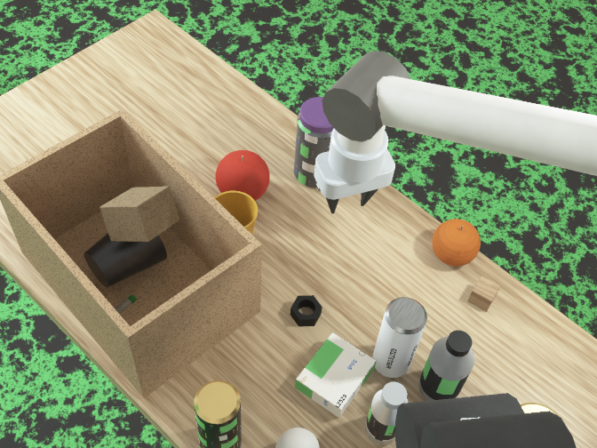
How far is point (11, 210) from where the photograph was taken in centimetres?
103.3

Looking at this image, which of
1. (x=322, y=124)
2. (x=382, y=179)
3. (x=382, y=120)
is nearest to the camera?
(x=382, y=120)

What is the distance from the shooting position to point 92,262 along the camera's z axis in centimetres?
109.0

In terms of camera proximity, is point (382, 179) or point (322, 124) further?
point (322, 124)

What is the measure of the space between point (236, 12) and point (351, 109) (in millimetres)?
1803

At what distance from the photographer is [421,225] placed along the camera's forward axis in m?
1.230

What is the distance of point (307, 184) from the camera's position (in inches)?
49.27

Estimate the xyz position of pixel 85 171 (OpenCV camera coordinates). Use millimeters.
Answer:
(-301, -75, 1126)

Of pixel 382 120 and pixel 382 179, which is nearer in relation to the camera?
pixel 382 120

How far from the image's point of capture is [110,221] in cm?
103.7

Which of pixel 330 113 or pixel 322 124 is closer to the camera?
pixel 330 113

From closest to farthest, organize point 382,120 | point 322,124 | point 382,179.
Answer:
point 382,120
point 382,179
point 322,124

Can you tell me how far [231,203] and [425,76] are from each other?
4.713 feet

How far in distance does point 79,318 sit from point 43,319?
2.829 ft

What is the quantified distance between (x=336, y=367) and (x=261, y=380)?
10.3 cm

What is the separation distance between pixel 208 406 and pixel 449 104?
42.7cm

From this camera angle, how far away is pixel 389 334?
988 millimetres

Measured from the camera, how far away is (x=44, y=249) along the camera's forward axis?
1.004 m

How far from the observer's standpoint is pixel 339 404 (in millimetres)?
1019

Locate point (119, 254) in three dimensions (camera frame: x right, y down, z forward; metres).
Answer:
(-0.244, 0.042, 1.083)

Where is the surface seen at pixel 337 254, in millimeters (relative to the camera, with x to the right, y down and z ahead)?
(58, 46, 1190)

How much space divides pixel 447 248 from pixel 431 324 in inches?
4.41

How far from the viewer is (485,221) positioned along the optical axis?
212.8cm
